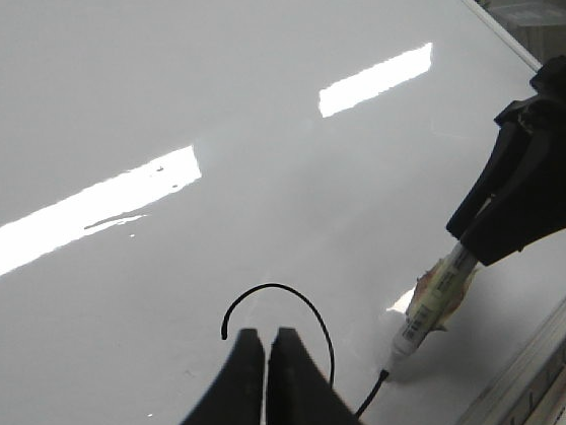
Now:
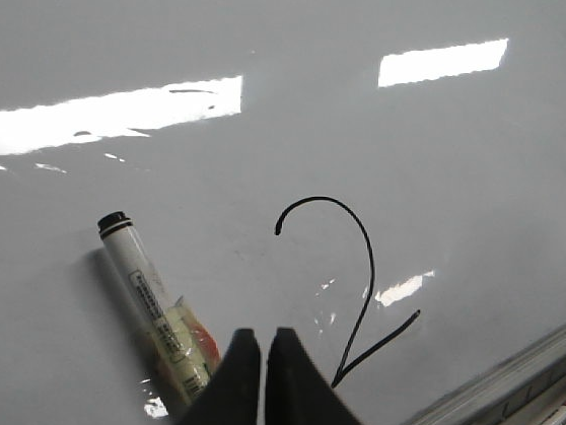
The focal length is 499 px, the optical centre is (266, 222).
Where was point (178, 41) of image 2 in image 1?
[82, 179]
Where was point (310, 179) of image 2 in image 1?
[245, 271]
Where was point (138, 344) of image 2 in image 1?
out of view
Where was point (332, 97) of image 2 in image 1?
[248, 185]
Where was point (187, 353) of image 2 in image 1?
out of view
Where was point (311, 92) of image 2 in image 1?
[227, 186]
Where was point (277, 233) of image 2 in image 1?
[224, 338]
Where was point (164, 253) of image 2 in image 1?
[112, 397]
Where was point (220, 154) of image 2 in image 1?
[149, 276]
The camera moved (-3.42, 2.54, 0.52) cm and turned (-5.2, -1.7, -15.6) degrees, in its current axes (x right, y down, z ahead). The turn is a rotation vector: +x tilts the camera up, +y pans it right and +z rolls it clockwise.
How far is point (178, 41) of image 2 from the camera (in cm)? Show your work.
Same point in image 1: (82, 179)
Lens distortion: small
Without the rotation = (82, 179) rotated by (5.2, 1.7, 15.6) degrees = (120, 88)
Disparity in x = 120 - 178 = -58 px
Pixels from centre = 120 - 266 = -146 px
Depth = (focal length · move right - pixels from centre · move ahead) / disparity = (499 · (-3.42) - (-146) · 0.52) / (-58) = (-1706.58 - (-75.92)) / (-58) = -1630.66 / (-58) = 28.1 cm
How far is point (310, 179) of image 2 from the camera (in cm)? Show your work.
Same point in image 1: (245, 271)
Lens distortion: small
Without the rotation = (245, 271) rotated by (5.2, 1.7, 15.6) degrees = (253, 221)
Disparity in x = 253 - 310 = -57 px
Pixels from centre = 253 - 266 = -13 px
Depth = (focal length · move right - pixels from centre · move ahead) / disparity = (499 · (-3.42) - (-13) · 0.52) / (-57) = (-1706.58 - (-6.76)) / (-57) = -1699.82 / (-57) = 29.8 cm
